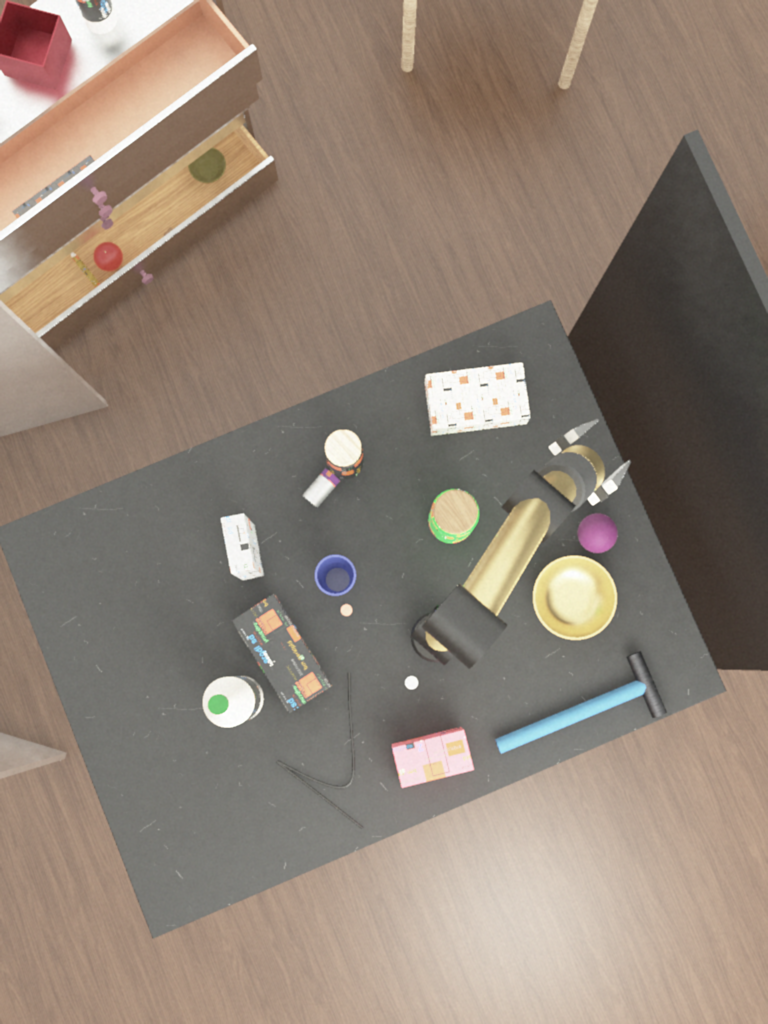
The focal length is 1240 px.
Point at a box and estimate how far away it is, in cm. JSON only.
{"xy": [432, 757], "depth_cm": 200.8}
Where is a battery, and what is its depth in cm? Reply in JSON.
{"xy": [321, 488], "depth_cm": 211.2}
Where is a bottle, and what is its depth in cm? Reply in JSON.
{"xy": [232, 700], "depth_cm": 185.7}
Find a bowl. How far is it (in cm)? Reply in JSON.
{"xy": [574, 597], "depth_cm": 212.0}
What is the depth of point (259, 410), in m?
2.89
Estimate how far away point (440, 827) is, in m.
2.78
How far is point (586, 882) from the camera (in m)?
2.77
